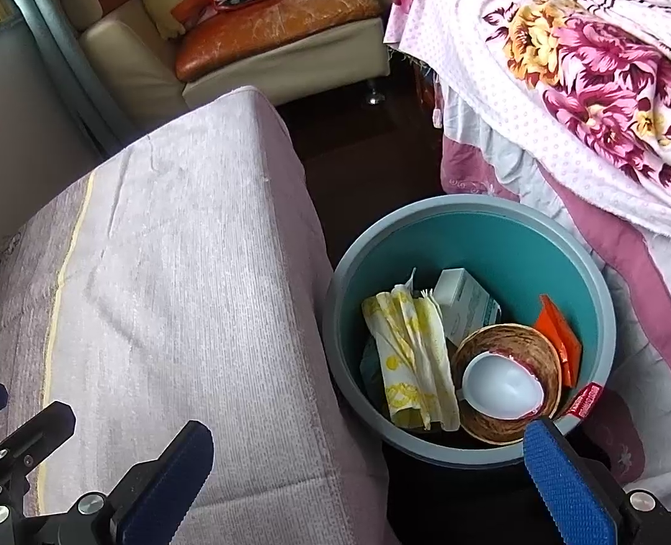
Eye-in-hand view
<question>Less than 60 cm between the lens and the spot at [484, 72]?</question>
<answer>yep</answer>
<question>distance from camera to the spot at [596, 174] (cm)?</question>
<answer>roughly 28.2 cm</answer>
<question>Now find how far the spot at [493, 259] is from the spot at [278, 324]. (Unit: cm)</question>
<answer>roughly 24.7 cm</answer>
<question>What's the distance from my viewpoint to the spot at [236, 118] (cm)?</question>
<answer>roughly 42.6 cm</answer>
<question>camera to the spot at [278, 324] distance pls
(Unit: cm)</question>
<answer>roughly 24.3 cm</answer>
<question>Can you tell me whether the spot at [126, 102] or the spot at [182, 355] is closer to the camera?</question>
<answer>the spot at [182, 355]</answer>
